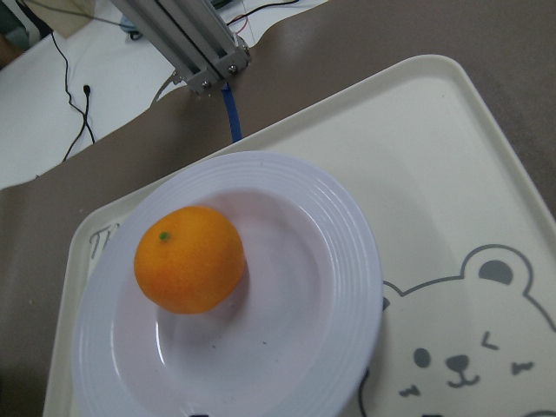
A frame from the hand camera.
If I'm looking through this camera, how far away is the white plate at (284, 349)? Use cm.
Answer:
roughly 24.5 centimeters
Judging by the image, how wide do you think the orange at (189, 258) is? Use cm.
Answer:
roughly 6.7 centimeters
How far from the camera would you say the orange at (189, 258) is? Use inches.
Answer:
roughly 9.2 inches
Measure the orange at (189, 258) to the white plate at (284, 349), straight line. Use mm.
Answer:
roughly 80 millimeters
